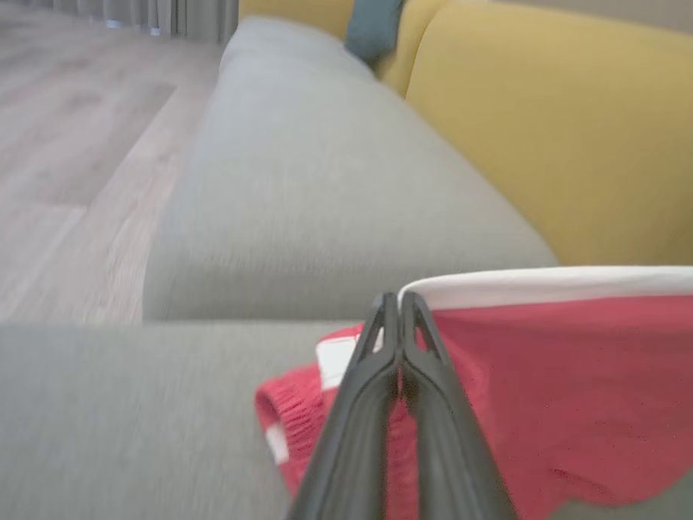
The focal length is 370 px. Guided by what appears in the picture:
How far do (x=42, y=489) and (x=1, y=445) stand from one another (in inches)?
1.37

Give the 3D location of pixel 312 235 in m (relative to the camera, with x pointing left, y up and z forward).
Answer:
(0.037, 0.028, 0.430)

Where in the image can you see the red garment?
(595,393)

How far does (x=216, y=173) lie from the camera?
49.9cm

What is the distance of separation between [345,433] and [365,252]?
37.5cm

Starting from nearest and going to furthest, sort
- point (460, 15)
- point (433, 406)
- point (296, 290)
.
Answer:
point (433, 406)
point (296, 290)
point (460, 15)

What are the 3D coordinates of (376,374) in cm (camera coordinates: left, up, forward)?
(-0.6, -2.3, 7.5)

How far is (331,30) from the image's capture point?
2.294m

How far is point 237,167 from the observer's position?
51.2 cm

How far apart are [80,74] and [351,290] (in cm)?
202.8

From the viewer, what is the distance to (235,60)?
114.9 centimetres

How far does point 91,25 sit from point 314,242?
318.9 centimetres

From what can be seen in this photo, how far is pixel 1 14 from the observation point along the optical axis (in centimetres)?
242.8

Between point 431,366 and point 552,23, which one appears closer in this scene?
point 431,366

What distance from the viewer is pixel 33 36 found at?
7.128ft

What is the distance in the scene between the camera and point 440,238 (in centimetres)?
47.6

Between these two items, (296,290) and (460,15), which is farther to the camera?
(460,15)

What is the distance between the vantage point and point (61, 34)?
231.4cm
